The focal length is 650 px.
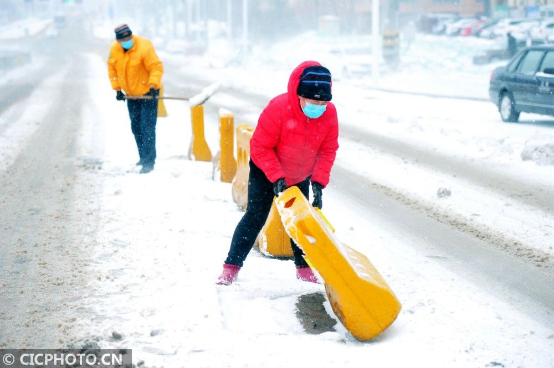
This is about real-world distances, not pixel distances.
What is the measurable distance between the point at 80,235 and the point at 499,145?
7.15 meters

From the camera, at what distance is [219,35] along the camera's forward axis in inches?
2987

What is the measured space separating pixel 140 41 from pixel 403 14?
59343 millimetres

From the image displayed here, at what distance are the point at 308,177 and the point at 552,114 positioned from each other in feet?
31.8

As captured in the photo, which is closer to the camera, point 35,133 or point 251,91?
point 35,133

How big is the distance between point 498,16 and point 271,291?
49746 mm

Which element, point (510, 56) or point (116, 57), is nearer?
point (116, 57)

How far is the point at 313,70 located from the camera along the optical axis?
3947mm

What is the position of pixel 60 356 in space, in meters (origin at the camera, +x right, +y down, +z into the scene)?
(-1.15, 0.92, 3.44)

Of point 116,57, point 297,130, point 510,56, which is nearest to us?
point 297,130

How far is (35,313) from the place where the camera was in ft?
13.2

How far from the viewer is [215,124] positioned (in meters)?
13.3

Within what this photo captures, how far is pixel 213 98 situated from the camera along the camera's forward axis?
1930 centimetres

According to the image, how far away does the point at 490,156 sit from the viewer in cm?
977

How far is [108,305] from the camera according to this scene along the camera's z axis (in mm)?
4082

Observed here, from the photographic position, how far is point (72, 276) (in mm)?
4656

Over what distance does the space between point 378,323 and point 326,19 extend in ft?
177

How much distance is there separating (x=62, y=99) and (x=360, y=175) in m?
13.2

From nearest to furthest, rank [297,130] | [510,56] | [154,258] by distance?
1. [297,130]
2. [154,258]
3. [510,56]

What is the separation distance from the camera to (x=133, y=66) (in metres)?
7.98

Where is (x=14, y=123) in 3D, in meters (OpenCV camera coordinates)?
(-5.68, -1.32, 14.02)

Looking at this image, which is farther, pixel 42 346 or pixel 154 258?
pixel 154 258

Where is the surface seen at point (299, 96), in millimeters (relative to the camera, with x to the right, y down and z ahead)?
(138, -540, 4004)
